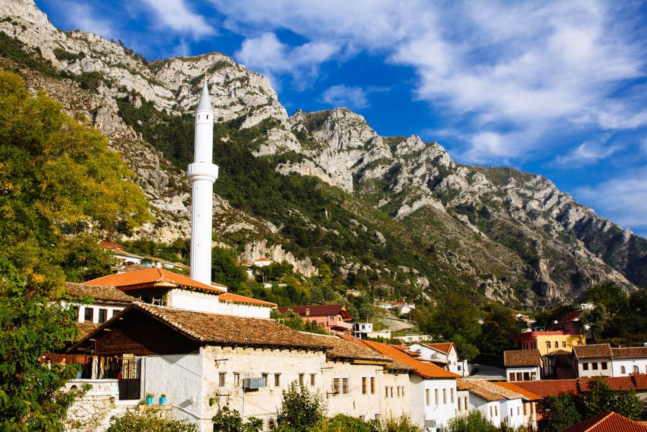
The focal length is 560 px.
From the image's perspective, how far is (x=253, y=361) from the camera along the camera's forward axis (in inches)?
834

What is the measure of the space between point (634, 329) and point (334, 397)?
6585cm

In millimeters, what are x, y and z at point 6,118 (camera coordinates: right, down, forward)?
(-13114, -4019, 23328)

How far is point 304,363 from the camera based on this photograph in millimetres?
24422

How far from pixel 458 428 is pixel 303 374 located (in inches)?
622

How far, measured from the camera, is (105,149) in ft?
91.9

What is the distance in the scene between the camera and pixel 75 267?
99.2ft

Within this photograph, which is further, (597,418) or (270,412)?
(597,418)

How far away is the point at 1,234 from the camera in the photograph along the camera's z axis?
22.2m

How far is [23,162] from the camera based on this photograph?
23.5m

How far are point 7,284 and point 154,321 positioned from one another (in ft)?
17.5

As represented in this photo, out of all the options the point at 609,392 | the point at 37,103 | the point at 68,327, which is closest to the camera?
the point at 68,327

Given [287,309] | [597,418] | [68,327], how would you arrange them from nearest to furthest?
[68,327] < [597,418] < [287,309]

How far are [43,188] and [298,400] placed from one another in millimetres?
13506

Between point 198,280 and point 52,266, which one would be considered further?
point 198,280

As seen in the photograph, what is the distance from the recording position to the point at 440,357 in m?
60.1

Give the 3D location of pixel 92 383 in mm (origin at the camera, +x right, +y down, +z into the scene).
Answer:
(-6858, 4949, 16703)

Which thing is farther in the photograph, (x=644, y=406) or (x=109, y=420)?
(x=644, y=406)

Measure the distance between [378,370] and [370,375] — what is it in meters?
0.91

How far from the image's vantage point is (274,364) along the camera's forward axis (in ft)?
73.6

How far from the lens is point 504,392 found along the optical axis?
1818 inches

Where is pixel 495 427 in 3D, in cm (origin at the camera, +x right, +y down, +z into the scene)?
(1170, 1441, 3838)

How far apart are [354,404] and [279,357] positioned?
7307mm
